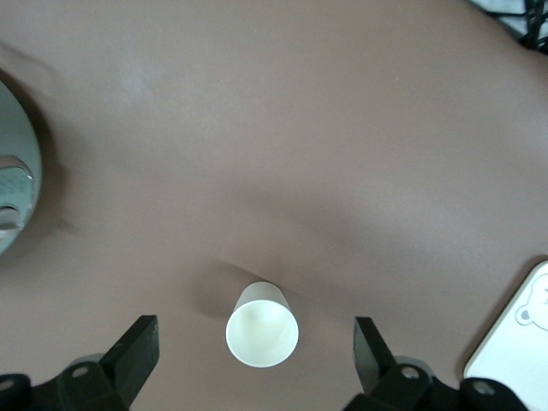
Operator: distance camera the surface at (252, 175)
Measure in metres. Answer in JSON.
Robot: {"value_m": 0.405}
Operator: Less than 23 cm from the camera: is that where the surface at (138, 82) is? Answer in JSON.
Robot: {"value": false}
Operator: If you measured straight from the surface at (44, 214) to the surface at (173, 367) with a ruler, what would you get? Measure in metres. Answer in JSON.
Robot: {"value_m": 0.252}
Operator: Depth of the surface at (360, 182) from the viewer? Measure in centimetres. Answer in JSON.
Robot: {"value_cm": 41.6}
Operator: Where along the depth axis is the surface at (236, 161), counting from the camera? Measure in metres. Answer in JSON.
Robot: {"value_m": 0.401}
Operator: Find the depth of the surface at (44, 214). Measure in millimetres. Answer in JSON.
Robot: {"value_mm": 394}
